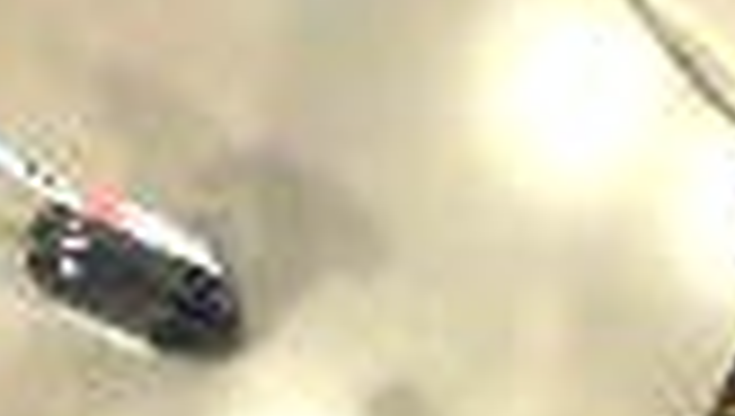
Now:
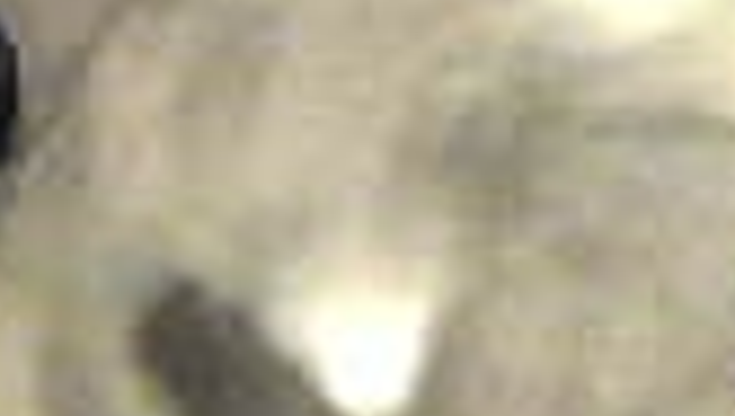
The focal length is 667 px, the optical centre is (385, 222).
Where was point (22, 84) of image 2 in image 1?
[231, 303]
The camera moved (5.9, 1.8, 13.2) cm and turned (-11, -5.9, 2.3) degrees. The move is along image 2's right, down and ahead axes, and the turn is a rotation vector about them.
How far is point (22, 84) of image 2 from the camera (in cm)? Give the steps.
In image 1: (231, 303)
Lens distortion: too large to triangulate
Depth by eye: about 16.2 cm
